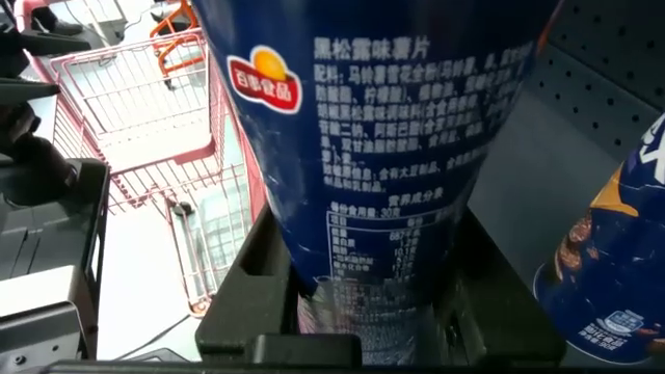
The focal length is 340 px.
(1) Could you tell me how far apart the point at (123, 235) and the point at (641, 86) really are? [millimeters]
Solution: 1554
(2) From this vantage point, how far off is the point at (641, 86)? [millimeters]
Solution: 268
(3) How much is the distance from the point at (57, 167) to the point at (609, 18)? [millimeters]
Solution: 653
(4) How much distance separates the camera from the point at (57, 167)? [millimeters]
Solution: 479
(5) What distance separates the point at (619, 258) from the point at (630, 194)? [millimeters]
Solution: 30
